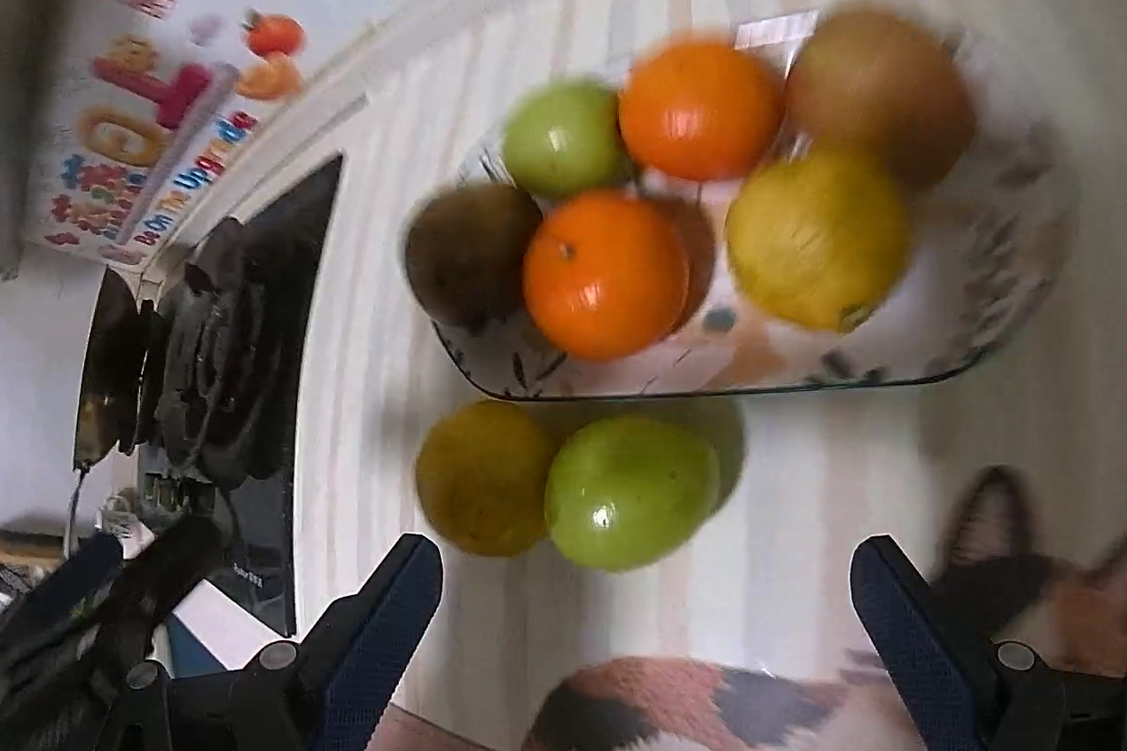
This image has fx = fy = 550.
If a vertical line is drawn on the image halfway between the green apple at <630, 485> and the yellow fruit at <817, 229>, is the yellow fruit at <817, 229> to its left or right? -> right
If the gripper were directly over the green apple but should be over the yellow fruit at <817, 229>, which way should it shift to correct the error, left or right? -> right
